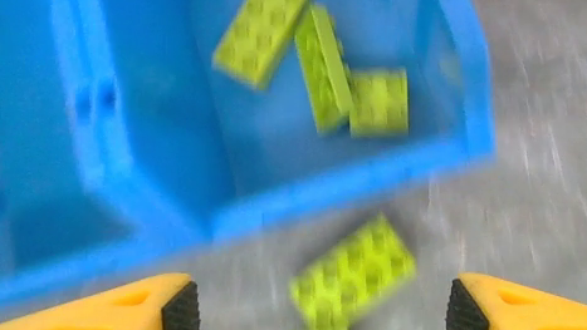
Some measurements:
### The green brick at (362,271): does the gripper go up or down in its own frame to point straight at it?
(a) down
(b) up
(a)

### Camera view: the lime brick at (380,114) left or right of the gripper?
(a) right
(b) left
(a)

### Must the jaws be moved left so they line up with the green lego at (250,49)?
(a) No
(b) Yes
(b)

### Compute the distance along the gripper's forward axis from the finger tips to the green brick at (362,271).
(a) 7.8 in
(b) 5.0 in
(b)

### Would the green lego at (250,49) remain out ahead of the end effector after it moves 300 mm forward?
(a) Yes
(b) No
(b)

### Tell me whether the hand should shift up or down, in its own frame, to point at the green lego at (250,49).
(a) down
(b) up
(a)

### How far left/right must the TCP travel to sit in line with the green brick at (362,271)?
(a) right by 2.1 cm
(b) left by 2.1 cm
(a)

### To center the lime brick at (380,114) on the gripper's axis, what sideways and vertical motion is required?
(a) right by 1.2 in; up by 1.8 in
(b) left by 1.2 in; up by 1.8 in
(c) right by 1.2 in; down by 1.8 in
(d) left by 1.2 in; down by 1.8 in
(c)

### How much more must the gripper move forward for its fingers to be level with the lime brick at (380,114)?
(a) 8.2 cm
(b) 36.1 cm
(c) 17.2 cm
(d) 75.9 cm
(c)

